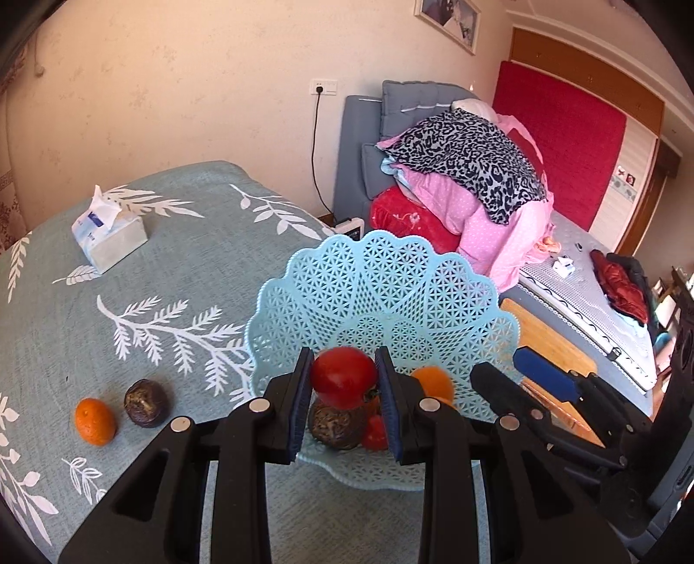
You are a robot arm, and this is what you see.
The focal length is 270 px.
Operator: So how much further back is point <512, 243> than point <125, 221>, then, in cm? No need to be exact.
Robot: 72 centimetres farther.
Operator: Find the distance between point <548, 324> and the camera. I need it in cm. No need to be exact.
Robot: Around 94 centimetres.
Operator: 10 centimetres: is point <199, 396> farther than that from the camera?
Robot: yes
Operator: what depth is point <376, 170> at
I need it in cm. No need to be exact.
Robot: Point <376, 170> sits about 137 centimetres away.
Operator: Please tell me the depth of point <517, 106> as seen from the camera. I need it in cm. No need to be exact.
Robot: The depth is 217 centimetres.
Operator: Where along the depth axis is point <433, 96>, counting from the camera, in cm? No need to be exact.
Robot: Close to 136 centimetres.
